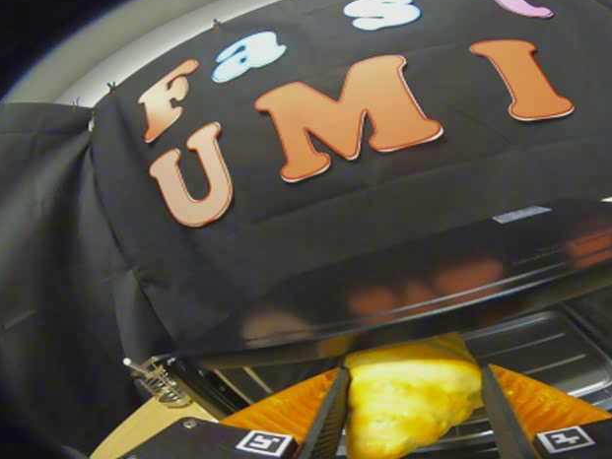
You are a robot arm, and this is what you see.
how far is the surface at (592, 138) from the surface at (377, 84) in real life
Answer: 0.498 m.
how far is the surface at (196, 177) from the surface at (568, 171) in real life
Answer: 0.913 m.
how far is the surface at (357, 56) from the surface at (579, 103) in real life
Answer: 0.517 m.
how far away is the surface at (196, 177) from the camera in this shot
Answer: 0.850 m.
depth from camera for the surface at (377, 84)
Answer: 0.634 m.
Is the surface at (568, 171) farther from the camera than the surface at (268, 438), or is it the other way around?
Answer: The surface at (568, 171).
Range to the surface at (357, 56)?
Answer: 0.638 m.
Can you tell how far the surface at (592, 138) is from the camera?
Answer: 0.463 m.
